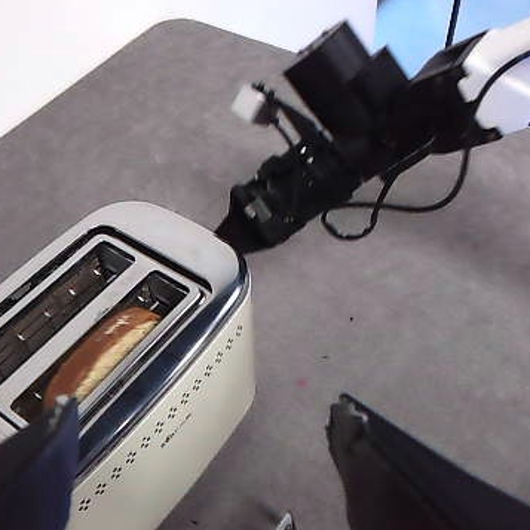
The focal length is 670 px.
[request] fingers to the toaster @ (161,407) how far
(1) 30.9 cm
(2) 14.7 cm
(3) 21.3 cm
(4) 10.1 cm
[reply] (1) 30.9 cm
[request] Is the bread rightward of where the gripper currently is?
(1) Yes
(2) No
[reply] (2) No
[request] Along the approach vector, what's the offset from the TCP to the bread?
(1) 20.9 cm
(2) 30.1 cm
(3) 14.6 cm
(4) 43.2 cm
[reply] (2) 30.1 cm
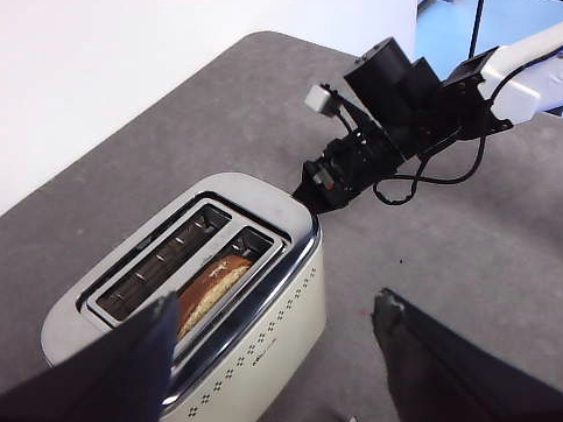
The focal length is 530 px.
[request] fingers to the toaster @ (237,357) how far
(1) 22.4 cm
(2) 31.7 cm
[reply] (2) 31.7 cm
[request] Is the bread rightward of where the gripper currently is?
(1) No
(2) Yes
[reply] (1) No
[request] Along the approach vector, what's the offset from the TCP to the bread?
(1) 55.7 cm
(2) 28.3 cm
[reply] (2) 28.3 cm
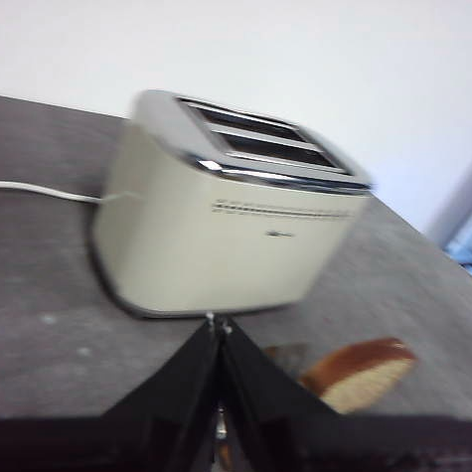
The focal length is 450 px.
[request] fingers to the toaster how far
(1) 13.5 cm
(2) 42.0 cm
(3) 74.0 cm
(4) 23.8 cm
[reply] (4) 23.8 cm
